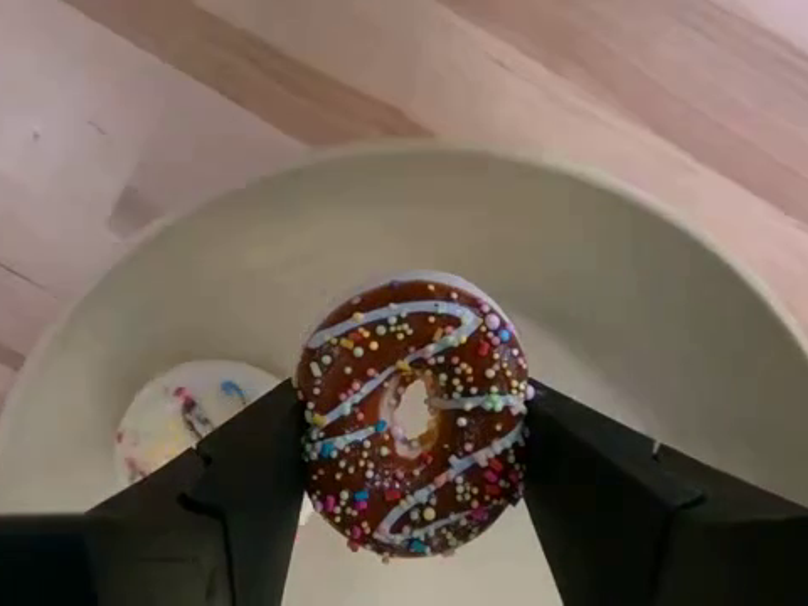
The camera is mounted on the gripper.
Planning a pinch grasp on the donut @ <411, 494>: how wide is it? A rough figure will do.
Answer: 0.04 m
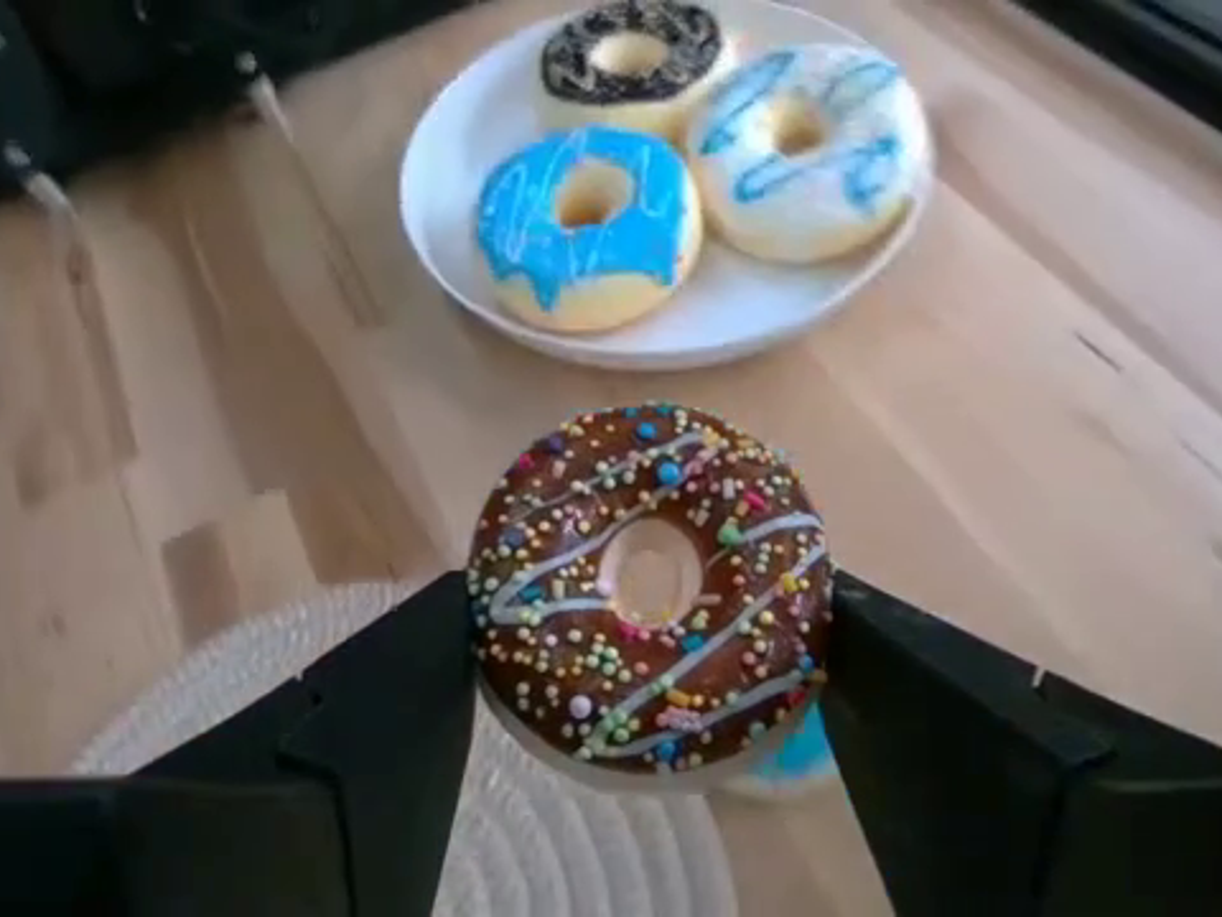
Planning a pinch grasp on the brown donut @ <647, 696>: how wide is it? A rough figure will do.
Answer: 0.04 m
